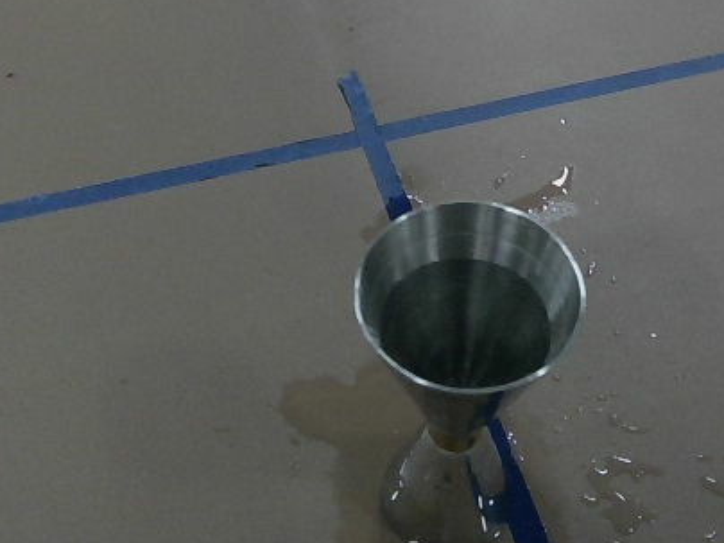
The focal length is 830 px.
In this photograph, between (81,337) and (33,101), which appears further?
(33,101)

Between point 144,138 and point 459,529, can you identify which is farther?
point 144,138

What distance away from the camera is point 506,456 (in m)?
0.271

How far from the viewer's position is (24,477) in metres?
0.276

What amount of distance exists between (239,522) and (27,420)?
81 millimetres

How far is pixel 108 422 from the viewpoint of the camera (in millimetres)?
286

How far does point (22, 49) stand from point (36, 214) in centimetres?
10.3

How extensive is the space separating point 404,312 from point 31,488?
0.150 m

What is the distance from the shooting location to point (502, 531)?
257 millimetres

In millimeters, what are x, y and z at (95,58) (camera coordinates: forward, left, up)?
(393, 121, 98)

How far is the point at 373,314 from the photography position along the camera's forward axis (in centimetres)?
18.5

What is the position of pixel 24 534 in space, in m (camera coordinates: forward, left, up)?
(0.265, 0.102, -0.080)

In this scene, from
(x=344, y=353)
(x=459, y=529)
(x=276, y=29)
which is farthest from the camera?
(x=276, y=29)

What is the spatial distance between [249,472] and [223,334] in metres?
0.054

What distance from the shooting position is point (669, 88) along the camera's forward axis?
370 mm

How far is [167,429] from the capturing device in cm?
28.3

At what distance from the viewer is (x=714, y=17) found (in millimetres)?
400

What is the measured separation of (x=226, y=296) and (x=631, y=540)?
163 millimetres

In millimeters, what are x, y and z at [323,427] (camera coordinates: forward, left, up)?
(281, 13, -52)

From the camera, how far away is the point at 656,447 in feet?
0.886

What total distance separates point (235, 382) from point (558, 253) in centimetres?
14.9

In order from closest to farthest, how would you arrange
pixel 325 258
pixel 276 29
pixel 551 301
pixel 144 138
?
1. pixel 551 301
2. pixel 325 258
3. pixel 144 138
4. pixel 276 29

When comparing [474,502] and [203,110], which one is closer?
[474,502]
